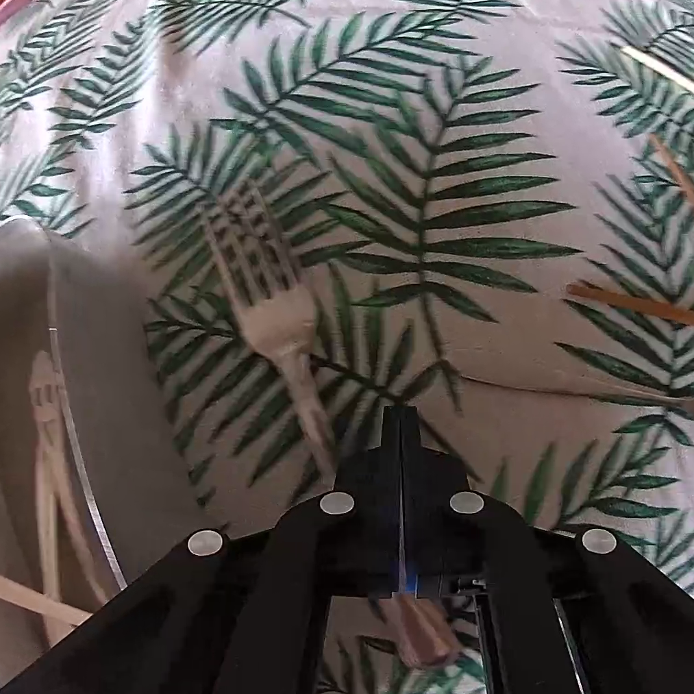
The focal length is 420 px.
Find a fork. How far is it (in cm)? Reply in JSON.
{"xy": [273, 304], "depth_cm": 13.7}
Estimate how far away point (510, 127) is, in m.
0.155
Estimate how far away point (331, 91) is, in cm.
15.8
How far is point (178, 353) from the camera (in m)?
0.132
